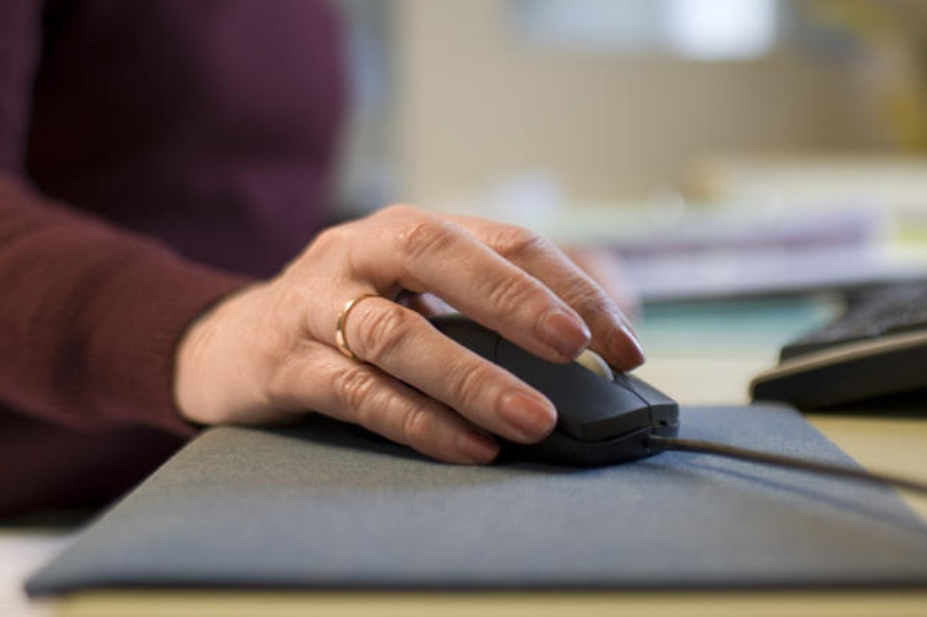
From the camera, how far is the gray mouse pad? Approximately 367 mm.
